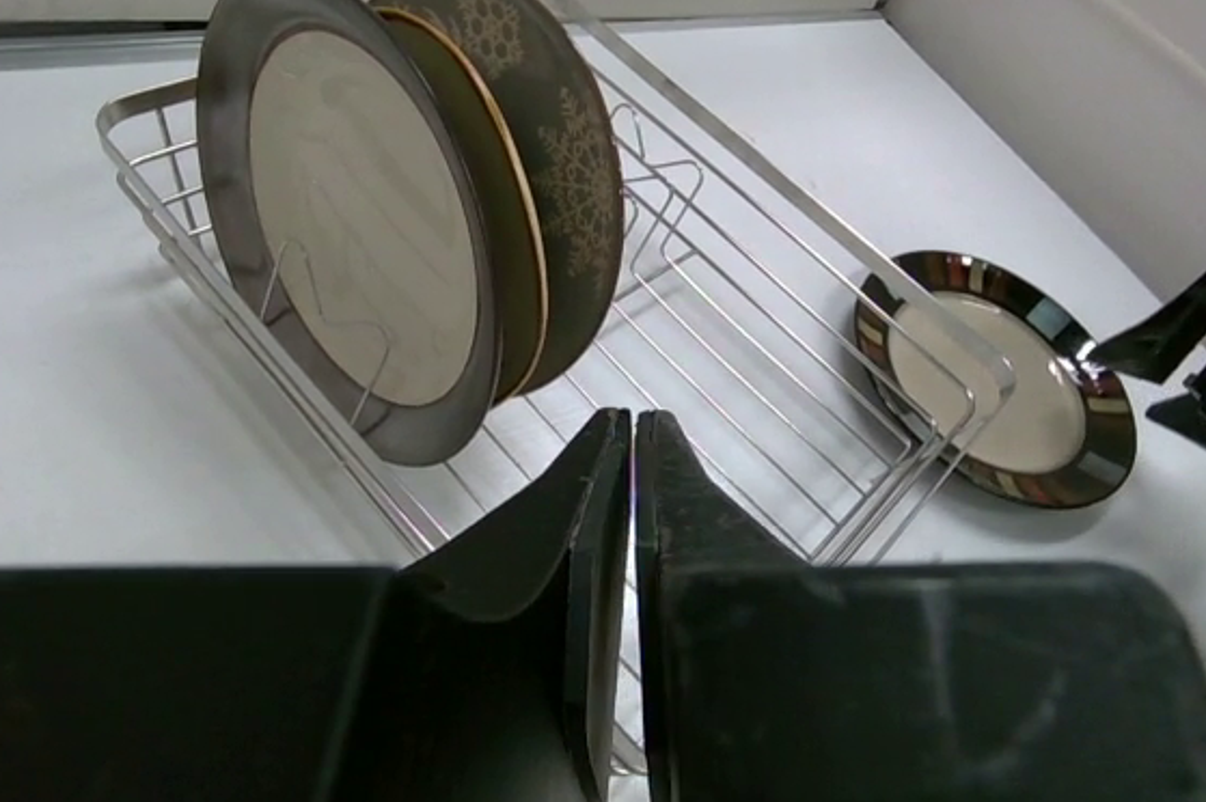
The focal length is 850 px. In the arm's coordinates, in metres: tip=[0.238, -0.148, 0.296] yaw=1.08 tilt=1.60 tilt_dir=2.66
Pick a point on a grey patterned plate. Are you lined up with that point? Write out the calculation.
Grey patterned plate: at (525, 59)
Where the gripper would land if lowered vertically: (460, 794)
Error right in the picture ≈ -0.030 m (measured in the arm's xy plane; from this camera angle, the point appears right of the landing spot)
Error up in the picture ≈ 0.236 m
Picture right, in the arm's axes = (cos(yaw), sin(yaw)) = (cos(1.08), sin(1.08)) = (0.471, 0.882)
Picture up, in the arm's axes = (-sin(yaw), cos(yaw)) = (-0.882, 0.471)
Move = error right · picture right + error up · picture up = -0.030 · (0.471, 0.882) + 0.236 · (-0.882, 0.471) = (-0.222, 0.085) m
New position = tip + move = (0.238, -0.148) + (-0.222, 0.085) = (0.016, -0.063) m
Distance to move = √((-0.222)² + 0.085²) = 0.238 m
Lined up (within 0.02 m)? 0.238 ≥ 0.02, so no
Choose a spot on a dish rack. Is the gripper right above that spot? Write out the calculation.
Dish rack: at (728, 335)
Where the gripper would land if lowered vertically: (460, 794)
Error right in the picture ≈ 0.135 m
Error up in the picture ≈ 0.286 m
Picture right, in the arm's axes = (cos(yaw), sin(yaw)) = (cos(1.08), sin(1.08)) = (0.471, 0.882)
Picture up, in the arm's axes = (-sin(yaw), cos(yaw)) = (-0.882, 0.471)
Move = error right · picture right + error up · picture up = 0.135 · (0.471, 0.882) + 0.286 · (-0.882, 0.471) = (-0.189, 0.254) m
New position = tip + move = (0.238, -0.148) + (-0.189, 0.254) = (0.049, 0.106) m
Distance to move = √((-0.189)² + 0.254²) = 0.317 m
Lined up (within 0.02 m)? 0.317 ≥ 0.02, so no
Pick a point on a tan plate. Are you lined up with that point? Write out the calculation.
Tan plate: at (473, 115)
Where the gripper would land if lowered vertically: (460, 794)
Error right in the picture ≈ -0.046 m
Error up in the picture ≈ 0.196 m
Picture right, in the arm's axes = (cos(yaw), sin(yaw)) = (cos(1.08), sin(1.08)) = (0.471, 0.882)
Picture up, in the arm's axes = (-sin(yaw), cos(yaw)) = (-0.882, 0.471)
Move = error right · picture right + error up · picture up = -0.046 · (0.471, 0.882) + 0.196 · (-0.882, 0.471) = (-0.195, 0.052) m
New position = tip + move = (0.238, -0.148) + (-0.195, 0.052) = (0.043, -0.096) m
Distance to move = √((-0.195)² + 0.052²) = 0.202 m
Lined up (within 0.02 m)? 0.202 ≥ 0.02, so no
